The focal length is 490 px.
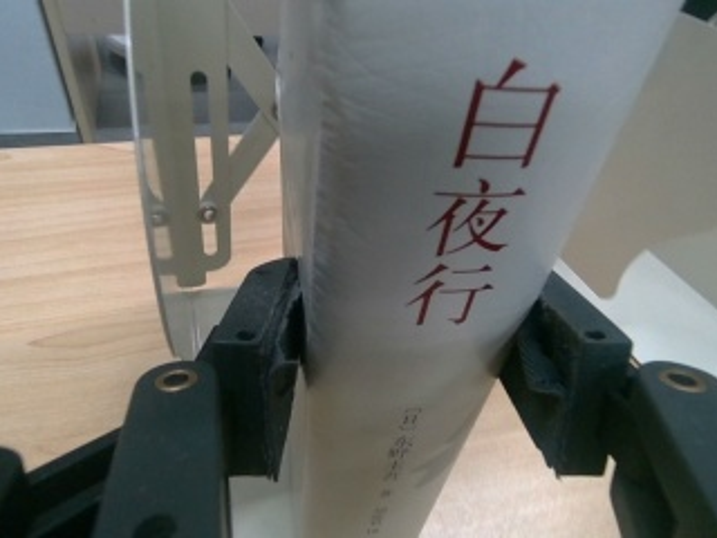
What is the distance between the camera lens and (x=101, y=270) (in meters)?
0.26

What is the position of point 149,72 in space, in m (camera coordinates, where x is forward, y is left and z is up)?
(0.175, 0.077, 0.072)

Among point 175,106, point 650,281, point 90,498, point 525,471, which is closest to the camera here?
point 90,498

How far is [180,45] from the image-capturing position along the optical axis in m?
0.17

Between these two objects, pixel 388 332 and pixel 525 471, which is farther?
pixel 525 471

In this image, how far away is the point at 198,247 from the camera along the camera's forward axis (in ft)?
0.79

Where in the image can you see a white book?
(408, 225)

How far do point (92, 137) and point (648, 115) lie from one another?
151.4 cm

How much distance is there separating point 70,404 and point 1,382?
3.4 centimetres

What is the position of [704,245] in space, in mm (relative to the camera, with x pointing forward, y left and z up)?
(304, -213, 15)

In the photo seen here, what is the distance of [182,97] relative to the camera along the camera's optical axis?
0.19 metres

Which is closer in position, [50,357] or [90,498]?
[90,498]

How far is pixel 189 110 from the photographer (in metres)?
0.19

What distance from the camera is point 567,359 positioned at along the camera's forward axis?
7.7 cm

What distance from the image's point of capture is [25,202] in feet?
0.95

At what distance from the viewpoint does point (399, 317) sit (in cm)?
7.3

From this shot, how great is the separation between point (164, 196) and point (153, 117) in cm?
3.6

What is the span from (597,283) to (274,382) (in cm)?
24.0
